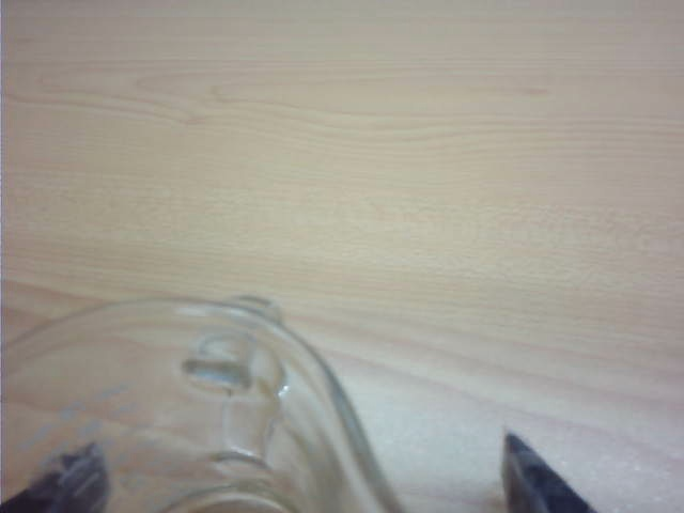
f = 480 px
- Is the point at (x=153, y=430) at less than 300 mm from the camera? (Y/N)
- Y
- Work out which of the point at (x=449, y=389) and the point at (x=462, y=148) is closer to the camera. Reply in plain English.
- In the comparison between the point at (x=449, y=389) and the point at (x=462, y=148), the closer to the camera is the point at (x=449, y=389).
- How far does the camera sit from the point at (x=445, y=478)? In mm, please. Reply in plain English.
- The estimated depth of the point at (x=445, y=478) from the camera is 112 mm.
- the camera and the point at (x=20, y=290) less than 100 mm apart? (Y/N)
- N
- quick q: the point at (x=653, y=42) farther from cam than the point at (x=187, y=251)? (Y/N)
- Y
